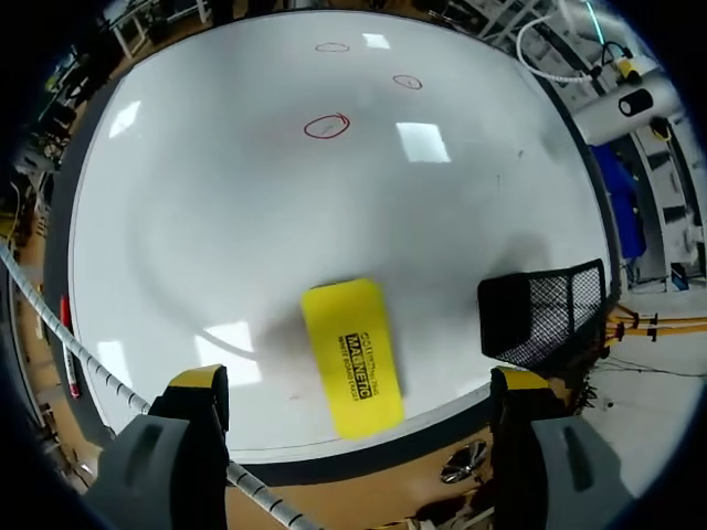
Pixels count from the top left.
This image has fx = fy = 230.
Judge whether pixel (340, 188) lies more than 10 centimeters away from the camera. True or false?
true
For this image, determine the depth of pixel (405, 125). Give it in cm. Number only.
19.1
in the picture how much farther away pixel (548, 269) is than pixel (206, 357)
Give it in cm. Number only.
7.6
Depth to pixel (390, 76), please. Give it in cm. Number only.
19.6
Need depth of pixel (168, 215) from the camera. Give it in cm. Number only.
14.2
Based on this photo, what's the distance between pixel (405, 125) and pixel (390, 76) (cm)? Number only.
8.2
What distance is pixel (420, 331) from the camera at (cm)? Number only.
17.5
